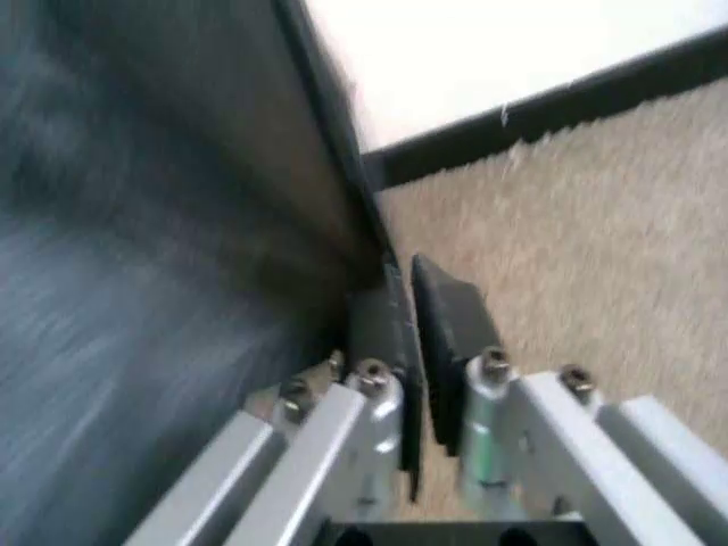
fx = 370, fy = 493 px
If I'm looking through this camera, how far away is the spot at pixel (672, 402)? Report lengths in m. The depth of the spot at pixel (672, 402) is 0.313 metres.
